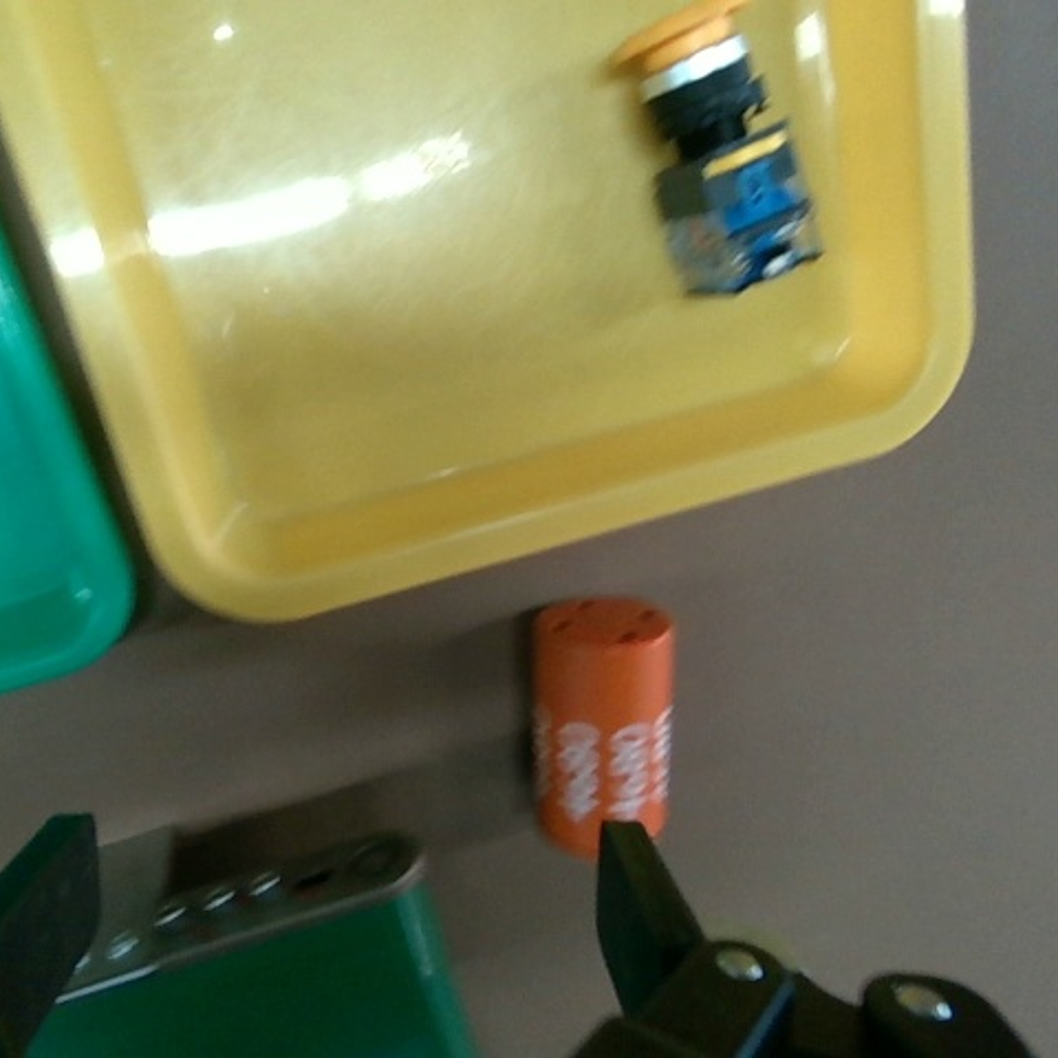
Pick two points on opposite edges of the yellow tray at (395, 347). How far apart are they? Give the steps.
True span ≈ 27.4 cm
Edge pixels: (67, 309), (970, 309)
Span in pixels = 970 − 67 = 903 px
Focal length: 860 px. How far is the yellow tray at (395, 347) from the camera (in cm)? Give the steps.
Distance = focal length × true span ÷ span in pixels = 860 × 27.4 ÷ 903 = 26.1 cm
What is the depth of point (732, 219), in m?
0.24
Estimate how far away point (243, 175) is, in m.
0.25
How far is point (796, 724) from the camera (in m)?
0.34
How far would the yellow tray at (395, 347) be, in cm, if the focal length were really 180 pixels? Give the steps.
Distance = focal length × true span ÷ span in pixels = 180 × 27.4 ÷ 903 = 5.5 cm
